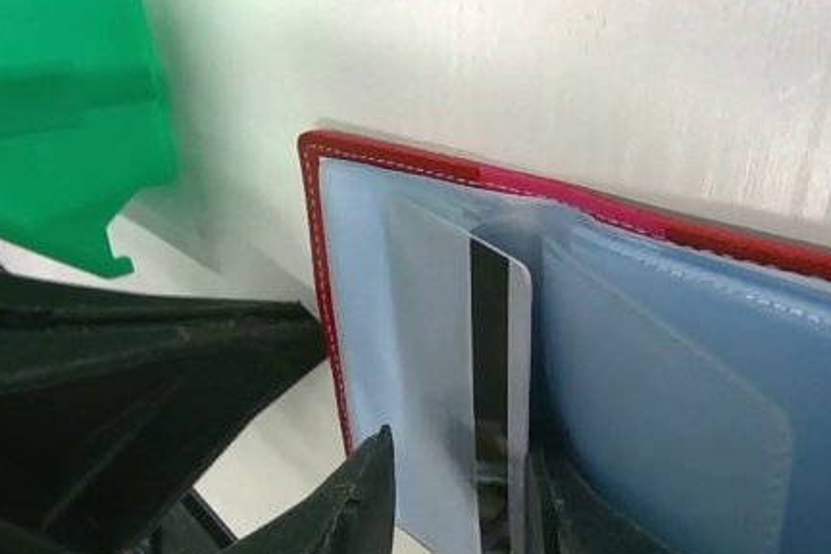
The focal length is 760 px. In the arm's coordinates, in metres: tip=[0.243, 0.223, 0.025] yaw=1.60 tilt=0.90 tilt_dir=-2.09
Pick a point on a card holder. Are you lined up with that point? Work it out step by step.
Card holder: pixel (683, 445)
Going straight down, the gripper lands at: (462, 450)
Gap right in the image ≈ 0.044 m
Gap up in the image ≈ 0.018 m
Image right, in the arm's axes = (cos(yaw), sin(yaw)) = (cos(1.60), sin(1.60)) = (-0.029, 1.000)
Image up, in the arm's axes = (-sin(yaw), cos(yaw)) = (-1.000, -0.029)
Move = gap right × image right + gap up × image up = 0.044 × (-0.029, 1.000) + 0.018 × (-1.000, -0.029) = (-0.019, 0.043) m
Target = tip + move = (0.243, 0.223) + (-0.019, 0.043) = (0.224, 0.266) m
Length of the move = √((-0.019)² + 0.043²) = 0.047 m
Lined up (within 0.02 m)? 0.047 ≥ 0.02, so no
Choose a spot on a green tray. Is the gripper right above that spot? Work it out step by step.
Green tray: pixel (20, 106)
Going straight down, the gripper lands at: (462, 450)
Gap right in the image ≈ -0.142 m
Gap up in the image ≈ 0.055 m
Image right, in the arm's axes = (cos(yaw), sin(yaw)) = (cos(1.60), sin(1.60)) = (-0.029, 1.000)
Image up, in the arm's axes = (-sin(yaw), cos(yaw)) = (-1.000, -0.029)
Move = gap right × image right + gap up × image up = -0.142 × (-0.029, 1.000) + 0.055 × (-1.000, -0.029) = (-0.051, -0.144) m
Target = tip + move = (0.243, 0.223) + (-0.051, -0.144) = (0.192, 0.079) m
Length of the move = √((-0.051)² + (-0.144)²) = 0.153 m
Lined up (within 0.02 m)? 0.153 ≥ 0.02, so no
